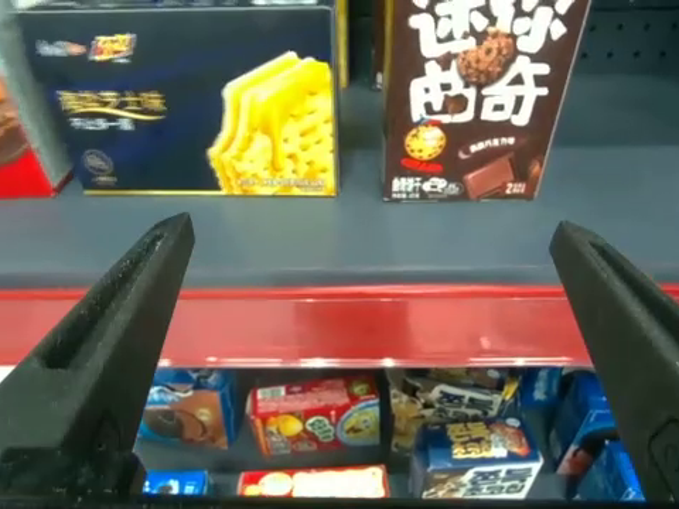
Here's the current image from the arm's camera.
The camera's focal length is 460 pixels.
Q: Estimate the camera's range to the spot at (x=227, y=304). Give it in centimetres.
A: About 21.9 centimetres.
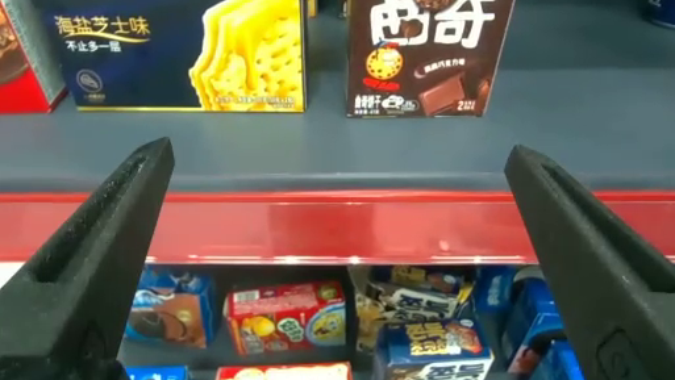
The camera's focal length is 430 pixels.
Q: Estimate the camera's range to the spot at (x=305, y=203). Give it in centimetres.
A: About 22.6 centimetres.
